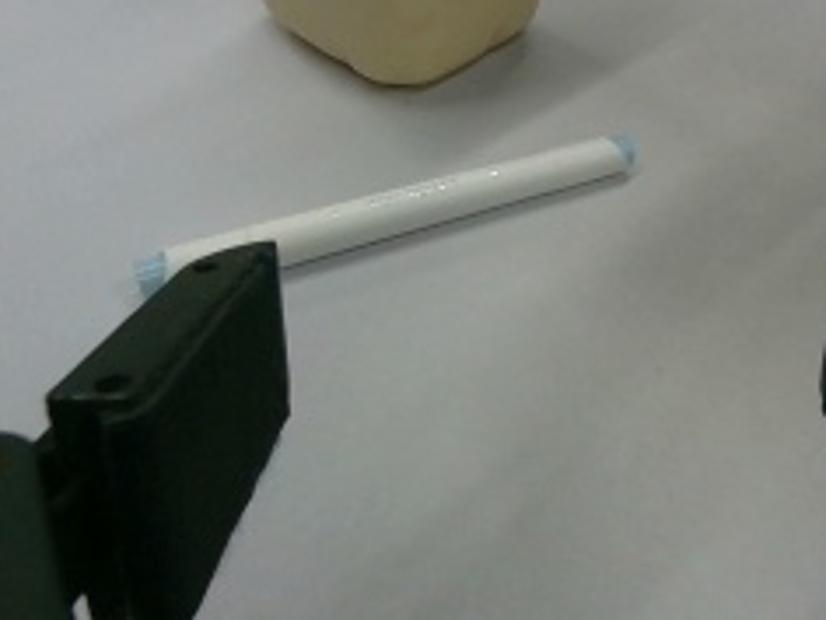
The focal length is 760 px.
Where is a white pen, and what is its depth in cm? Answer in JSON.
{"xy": [393, 211], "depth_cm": 21.1}
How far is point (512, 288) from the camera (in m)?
0.209
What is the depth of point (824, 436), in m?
0.187
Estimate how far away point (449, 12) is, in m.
0.239
